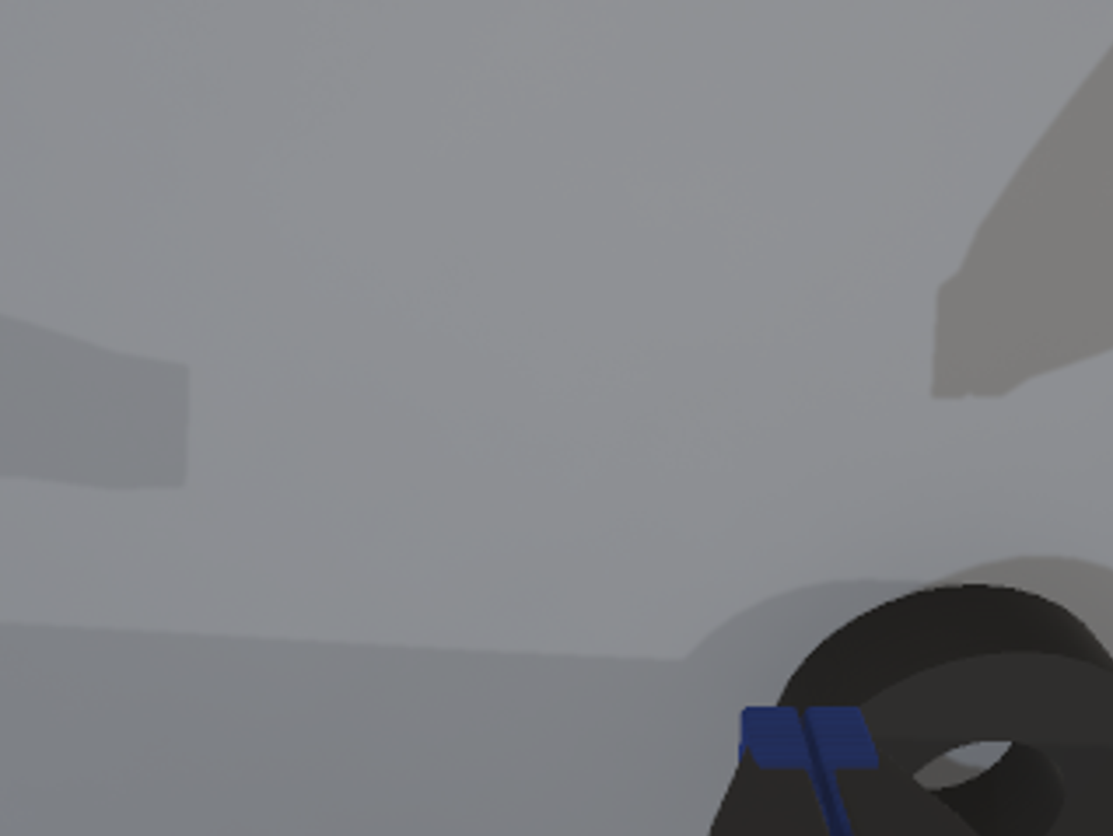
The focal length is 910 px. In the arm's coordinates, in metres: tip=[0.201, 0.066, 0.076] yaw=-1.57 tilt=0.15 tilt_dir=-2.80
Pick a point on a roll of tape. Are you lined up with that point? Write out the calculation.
Roll of tape: pixel (1006, 687)
Going straight down, the gripper lands at: (708, 471)
Offset right in the image: about 0.051 m
Offset up in the image: about -0.033 m
Image right, in the arm's axes = (cos(yaw), sin(yaw)) = (cos(-1.57), sin(-1.57)) = (0.001, -1.000)
Image up, in the arm's axes = (-sin(yaw), cos(yaw)) = (1.000, 0.001)
Move = offset right * image right + offset up * image up = 0.051 * (0.001, -1.000) + (-0.033) * (1.000, 0.001) = (-0.033, -0.051) m
Goal = tip + move = (0.201, 0.066) + (-0.033, -0.051) = (0.168, 0.015) m
Length of the move = sqrt((-0.033)^2 + (-0.051)^2) = 0.061 m
Lined up (within 0.02 m)? 0.061 >= 0.02, so no
